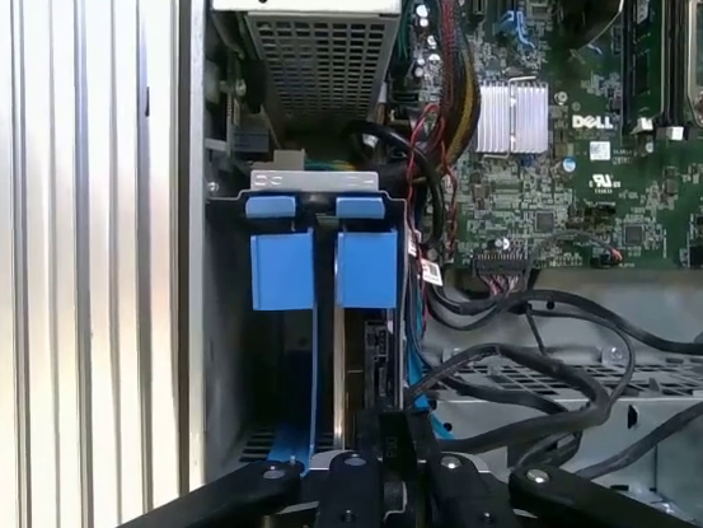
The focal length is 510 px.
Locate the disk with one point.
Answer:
(364, 271)

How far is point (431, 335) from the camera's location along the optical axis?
324 mm

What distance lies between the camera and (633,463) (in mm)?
234

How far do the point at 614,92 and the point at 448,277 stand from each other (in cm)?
15.8

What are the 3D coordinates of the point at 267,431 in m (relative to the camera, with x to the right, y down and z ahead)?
(-0.042, 0.084, 0.251)

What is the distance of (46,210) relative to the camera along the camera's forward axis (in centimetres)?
31.6

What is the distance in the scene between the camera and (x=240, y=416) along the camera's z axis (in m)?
0.236

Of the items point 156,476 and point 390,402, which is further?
point 156,476

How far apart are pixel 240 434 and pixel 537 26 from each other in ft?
0.970

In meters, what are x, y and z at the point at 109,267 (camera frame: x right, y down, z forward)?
(-0.154, 0.002, 0.319)

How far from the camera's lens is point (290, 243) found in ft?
0.570

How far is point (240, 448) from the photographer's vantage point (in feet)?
0.741

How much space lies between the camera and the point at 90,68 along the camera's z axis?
1.053ft

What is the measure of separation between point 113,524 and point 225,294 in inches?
8.70

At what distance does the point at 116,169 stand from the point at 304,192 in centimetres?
20.0

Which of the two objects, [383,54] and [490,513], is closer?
[490,513]

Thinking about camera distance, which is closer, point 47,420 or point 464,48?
point 464,48

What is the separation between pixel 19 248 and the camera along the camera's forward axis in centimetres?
31.3
